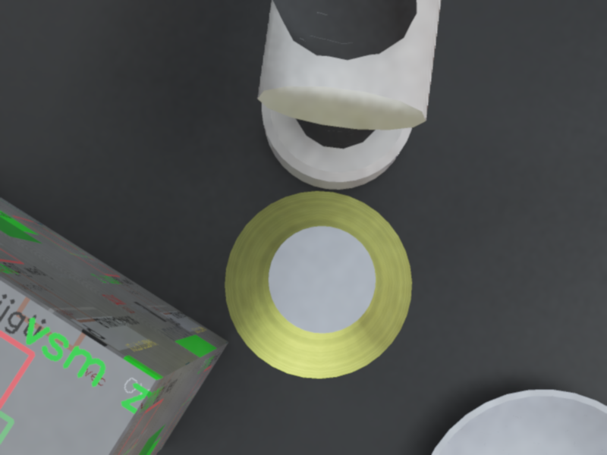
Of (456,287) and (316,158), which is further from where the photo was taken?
(456,287)

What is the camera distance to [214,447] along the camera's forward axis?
0.43 metres

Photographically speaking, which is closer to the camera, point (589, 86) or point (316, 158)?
point (316, 158)

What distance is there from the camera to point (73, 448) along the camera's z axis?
223mm

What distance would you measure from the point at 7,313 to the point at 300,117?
0.416 ft

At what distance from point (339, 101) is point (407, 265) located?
0.208ft

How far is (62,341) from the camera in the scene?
0.740 ft

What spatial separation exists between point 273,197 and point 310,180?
28 millimetres

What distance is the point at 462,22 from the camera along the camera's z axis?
0.45 meters

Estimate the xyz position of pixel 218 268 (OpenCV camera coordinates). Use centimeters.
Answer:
(-4.3, 2.1, 43.5)

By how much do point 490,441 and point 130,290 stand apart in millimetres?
190

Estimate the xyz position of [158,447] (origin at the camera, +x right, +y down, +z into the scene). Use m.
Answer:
(-0.068, 0.103, 0.401)

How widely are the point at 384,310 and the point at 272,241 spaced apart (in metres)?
0.04

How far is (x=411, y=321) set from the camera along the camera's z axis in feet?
1.42

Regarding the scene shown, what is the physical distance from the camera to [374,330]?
28.0 cm

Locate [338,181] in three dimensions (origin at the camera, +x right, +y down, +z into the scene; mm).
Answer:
(16, -22, 407)

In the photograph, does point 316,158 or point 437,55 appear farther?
point 437,55

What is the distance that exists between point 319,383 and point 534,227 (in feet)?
0.44

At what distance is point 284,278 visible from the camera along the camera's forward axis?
240mm

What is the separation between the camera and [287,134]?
40.5 centimetres

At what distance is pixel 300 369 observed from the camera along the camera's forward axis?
0.954 ft
